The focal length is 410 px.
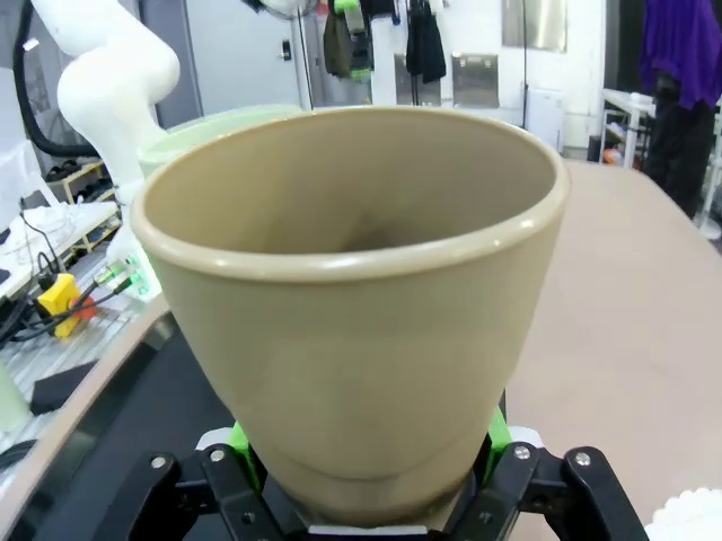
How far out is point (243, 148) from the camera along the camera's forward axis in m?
0.096

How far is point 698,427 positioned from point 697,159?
180.8 cm

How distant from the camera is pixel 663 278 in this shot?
31.9 cm

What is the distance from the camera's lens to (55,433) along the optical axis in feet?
0.721

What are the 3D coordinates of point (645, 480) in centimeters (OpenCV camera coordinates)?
(15.5, 11.1, 17.1)

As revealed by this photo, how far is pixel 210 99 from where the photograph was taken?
11.769 ft

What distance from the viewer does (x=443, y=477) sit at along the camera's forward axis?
0.093 meters

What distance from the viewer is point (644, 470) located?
176mm

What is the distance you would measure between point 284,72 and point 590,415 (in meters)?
3.876

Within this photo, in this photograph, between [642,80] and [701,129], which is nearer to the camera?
[701,129]

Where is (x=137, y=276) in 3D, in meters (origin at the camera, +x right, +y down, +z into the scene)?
(-0.356, -0.008, 0.568)

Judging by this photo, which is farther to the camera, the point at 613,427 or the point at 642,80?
the point at 642,80

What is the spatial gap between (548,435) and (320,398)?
196mm

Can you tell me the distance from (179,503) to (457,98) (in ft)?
12.527

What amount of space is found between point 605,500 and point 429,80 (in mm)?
3580

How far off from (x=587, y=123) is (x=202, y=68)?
3692 mm

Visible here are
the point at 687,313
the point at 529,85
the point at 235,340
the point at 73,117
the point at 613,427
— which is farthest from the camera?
the point at 529,85

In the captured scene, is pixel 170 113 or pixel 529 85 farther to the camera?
pixel 170 113

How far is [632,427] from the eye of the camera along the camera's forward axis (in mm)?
202

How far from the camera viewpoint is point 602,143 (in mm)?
2525

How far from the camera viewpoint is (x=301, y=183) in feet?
0.361

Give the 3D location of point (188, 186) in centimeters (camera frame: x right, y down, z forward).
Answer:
(-4.0, -2.1, 8.5)

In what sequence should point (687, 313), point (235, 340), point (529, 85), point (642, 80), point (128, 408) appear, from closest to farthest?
point (235, 340)
point (128, 408)
point (687, 313)
point (642, 80)
point (529, 85)
